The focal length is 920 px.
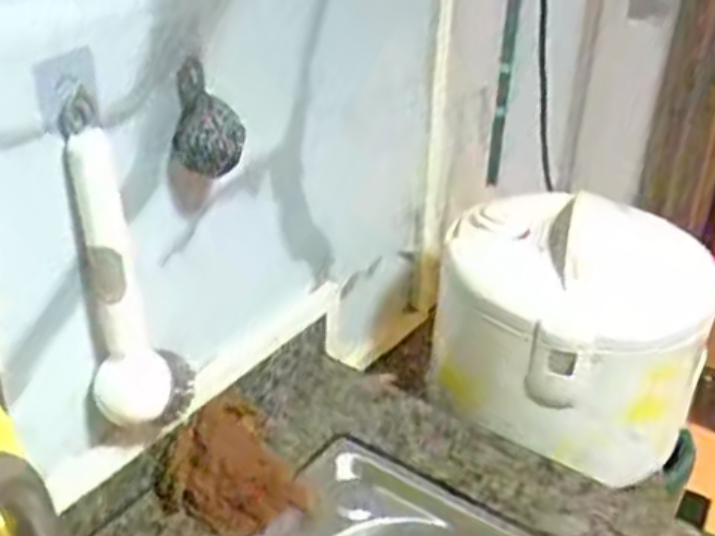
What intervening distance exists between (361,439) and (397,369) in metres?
0.280

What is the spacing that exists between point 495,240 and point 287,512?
13.55 inches

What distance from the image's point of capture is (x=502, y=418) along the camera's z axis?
0.935 m

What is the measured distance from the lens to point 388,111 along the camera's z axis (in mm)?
1110

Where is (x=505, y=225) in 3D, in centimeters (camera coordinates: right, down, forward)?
(15.5, -4.5, 95.5)

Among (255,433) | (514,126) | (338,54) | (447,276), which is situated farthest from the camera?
(514,126)

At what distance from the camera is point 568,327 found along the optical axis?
1.091 metres

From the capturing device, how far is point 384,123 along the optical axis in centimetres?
112.8

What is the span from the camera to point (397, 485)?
2.791ft

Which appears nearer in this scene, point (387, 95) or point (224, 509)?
point (224, 509)

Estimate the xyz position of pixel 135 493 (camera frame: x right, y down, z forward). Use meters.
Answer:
(-0.185, 0.188, 0.772)

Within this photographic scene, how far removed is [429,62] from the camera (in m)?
1.037

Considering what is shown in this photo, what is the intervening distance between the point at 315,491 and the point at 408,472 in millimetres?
89

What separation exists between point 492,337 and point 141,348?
352 millimetres

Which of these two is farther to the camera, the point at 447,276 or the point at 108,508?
the point at 447,276

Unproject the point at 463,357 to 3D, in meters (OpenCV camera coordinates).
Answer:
(0.110, 0.092, 0.947)

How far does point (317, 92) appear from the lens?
1.120m

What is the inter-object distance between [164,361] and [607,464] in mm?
475

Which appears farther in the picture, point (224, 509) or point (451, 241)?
point (451, 241)

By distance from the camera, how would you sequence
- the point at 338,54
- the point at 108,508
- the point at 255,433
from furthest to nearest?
1. the point at 338,54
2. the point at 255,433
3. the point at 108,508

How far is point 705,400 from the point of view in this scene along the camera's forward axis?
8.492ft

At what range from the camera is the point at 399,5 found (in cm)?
98.0

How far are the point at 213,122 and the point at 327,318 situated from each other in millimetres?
390
